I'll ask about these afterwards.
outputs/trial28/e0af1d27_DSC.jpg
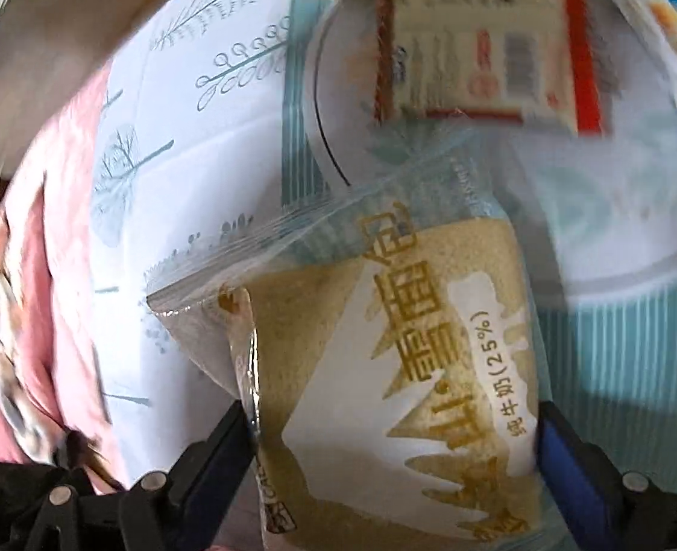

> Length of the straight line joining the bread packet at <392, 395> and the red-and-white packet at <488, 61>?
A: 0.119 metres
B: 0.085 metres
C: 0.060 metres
A
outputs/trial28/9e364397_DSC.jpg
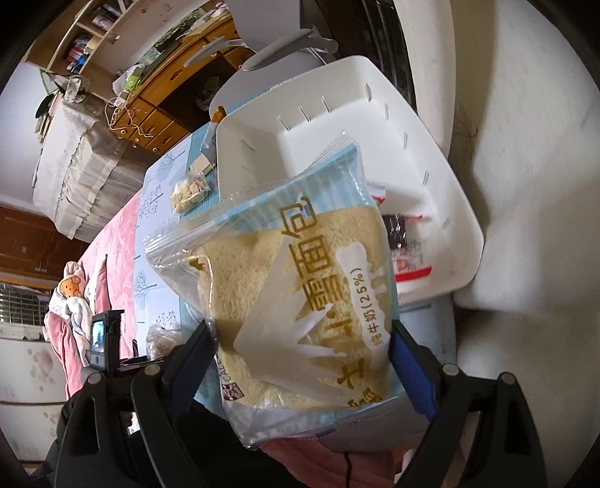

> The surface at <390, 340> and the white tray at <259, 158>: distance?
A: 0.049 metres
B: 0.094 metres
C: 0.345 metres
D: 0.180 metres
C
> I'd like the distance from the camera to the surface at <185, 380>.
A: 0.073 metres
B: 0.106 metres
A
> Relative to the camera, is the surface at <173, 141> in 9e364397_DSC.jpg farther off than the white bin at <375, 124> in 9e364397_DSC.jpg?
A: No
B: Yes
B
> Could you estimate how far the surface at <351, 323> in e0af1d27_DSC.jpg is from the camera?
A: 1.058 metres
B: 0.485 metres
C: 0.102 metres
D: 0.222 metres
C
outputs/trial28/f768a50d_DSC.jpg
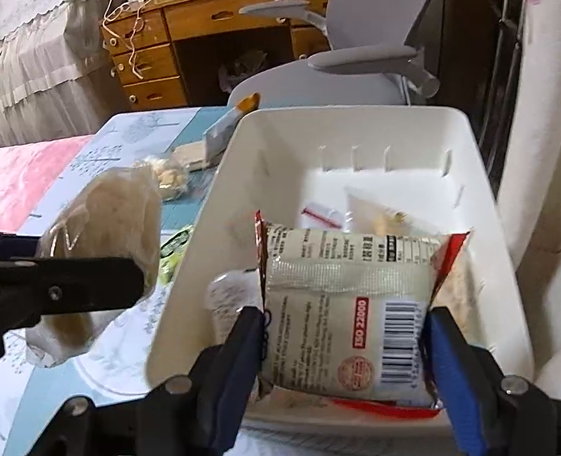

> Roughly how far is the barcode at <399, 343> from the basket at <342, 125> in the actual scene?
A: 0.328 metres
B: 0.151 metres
A
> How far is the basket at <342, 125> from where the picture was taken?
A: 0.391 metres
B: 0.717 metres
A
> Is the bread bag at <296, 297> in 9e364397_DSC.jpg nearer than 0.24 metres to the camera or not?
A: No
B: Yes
B
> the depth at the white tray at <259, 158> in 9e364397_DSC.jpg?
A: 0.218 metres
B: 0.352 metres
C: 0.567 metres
B
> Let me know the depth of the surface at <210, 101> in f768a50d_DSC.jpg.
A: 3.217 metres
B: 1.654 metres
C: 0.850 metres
B
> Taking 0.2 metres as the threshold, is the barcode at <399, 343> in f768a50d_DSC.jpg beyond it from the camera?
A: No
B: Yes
A
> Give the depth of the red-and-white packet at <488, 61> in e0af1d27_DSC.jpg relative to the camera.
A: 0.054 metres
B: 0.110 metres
B
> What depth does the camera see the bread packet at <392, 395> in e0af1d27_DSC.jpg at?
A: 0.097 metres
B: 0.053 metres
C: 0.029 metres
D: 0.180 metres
A
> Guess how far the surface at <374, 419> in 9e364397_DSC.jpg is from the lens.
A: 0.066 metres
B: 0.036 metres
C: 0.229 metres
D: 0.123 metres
C
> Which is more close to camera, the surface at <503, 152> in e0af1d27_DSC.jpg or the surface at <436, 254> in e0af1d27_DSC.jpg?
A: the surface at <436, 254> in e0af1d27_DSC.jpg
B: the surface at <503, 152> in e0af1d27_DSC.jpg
A
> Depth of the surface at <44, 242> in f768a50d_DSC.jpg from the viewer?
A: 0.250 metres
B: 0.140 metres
B
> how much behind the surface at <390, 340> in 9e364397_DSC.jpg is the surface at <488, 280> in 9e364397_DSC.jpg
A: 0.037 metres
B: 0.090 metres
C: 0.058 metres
A
